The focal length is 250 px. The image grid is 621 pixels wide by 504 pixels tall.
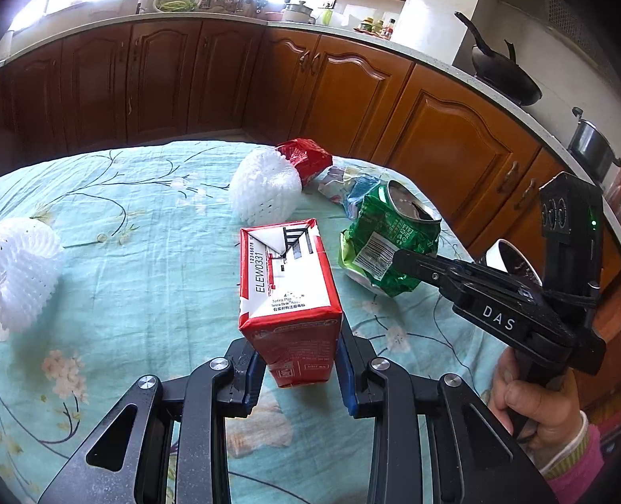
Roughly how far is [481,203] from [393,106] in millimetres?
410

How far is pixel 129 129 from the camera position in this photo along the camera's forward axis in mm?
870

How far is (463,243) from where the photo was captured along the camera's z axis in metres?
0.657

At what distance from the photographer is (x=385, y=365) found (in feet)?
0.250

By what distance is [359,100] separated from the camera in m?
0.747

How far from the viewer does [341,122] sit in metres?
0.843

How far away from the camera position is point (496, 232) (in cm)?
56.4

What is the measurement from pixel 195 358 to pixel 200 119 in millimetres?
1384

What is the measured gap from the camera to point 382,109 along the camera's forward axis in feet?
2.297

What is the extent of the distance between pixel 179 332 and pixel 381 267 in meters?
0.149

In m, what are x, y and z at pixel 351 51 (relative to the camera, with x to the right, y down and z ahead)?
(0.163, -0.738, 0.672)

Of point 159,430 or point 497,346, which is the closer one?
point 159,430

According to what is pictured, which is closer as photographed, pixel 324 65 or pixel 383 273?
pixel 383 273

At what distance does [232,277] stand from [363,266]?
3.92 inches

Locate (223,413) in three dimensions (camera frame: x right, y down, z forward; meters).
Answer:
(-0.027, 0.052, 0.063)

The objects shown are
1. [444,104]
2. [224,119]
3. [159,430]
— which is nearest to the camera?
[159,430]

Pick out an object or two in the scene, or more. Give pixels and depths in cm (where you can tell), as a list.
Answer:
- red wrapper [306,158]: 25.8 cm
- white foam net [267,190]
- floral tablecloth [111,242]: 15.3 cm
- red-and-white carton [289,289]: 7.5 cm

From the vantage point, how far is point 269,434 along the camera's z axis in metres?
0.110
